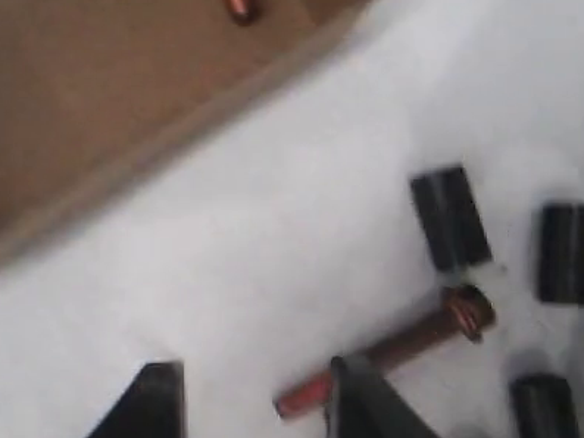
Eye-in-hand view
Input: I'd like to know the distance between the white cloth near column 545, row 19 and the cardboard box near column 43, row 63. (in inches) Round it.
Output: Approx. 7 in.
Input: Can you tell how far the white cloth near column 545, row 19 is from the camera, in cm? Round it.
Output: Approx. 25 cm.
